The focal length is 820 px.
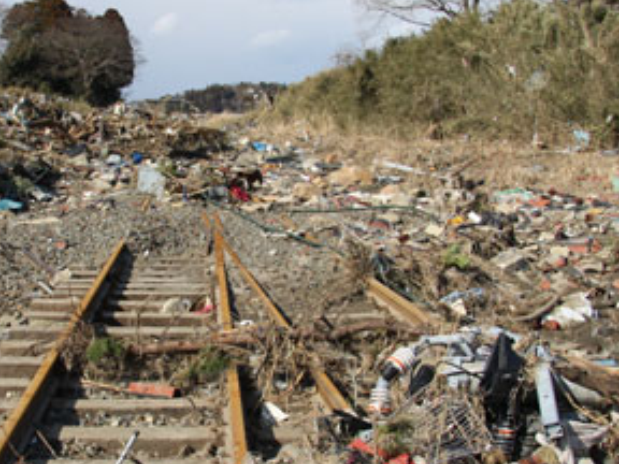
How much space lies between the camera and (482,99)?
70.6 feet

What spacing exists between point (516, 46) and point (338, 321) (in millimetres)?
15427

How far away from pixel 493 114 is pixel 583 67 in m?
3.21

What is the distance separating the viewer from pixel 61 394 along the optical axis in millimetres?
5498

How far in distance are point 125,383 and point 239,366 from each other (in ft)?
2.72

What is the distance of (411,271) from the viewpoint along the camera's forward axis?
898cm

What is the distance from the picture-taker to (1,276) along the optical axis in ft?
30.3

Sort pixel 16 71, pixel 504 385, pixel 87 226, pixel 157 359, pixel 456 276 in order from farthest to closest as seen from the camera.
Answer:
pixel 16 71
pixel 87 226
pixel 456 276
pixel 157 359
pixel 504 385

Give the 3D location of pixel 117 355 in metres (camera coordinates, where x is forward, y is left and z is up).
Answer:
(5.99, 1.43, -0.92)

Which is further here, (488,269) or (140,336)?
(488,269)

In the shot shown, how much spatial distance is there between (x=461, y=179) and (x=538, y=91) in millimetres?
4758

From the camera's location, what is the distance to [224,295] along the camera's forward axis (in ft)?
25.4

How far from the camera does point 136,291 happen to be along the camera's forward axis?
8380 millimetres

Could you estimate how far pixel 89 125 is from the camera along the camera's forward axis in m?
24.0

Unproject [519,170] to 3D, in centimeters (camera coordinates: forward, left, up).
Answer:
(1598, -385, 114)

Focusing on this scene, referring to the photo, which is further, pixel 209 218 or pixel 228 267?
pixel 209 218

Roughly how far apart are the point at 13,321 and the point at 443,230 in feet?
18.5

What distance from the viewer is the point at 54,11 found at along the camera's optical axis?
4809 cm

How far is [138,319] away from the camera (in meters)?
6.91

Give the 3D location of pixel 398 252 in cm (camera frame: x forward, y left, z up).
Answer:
(974, -101, -24)

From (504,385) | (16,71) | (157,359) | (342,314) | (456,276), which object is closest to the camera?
(504,385)

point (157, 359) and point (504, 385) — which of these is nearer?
point (504, 385)

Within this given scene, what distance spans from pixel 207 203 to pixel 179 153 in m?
8.05
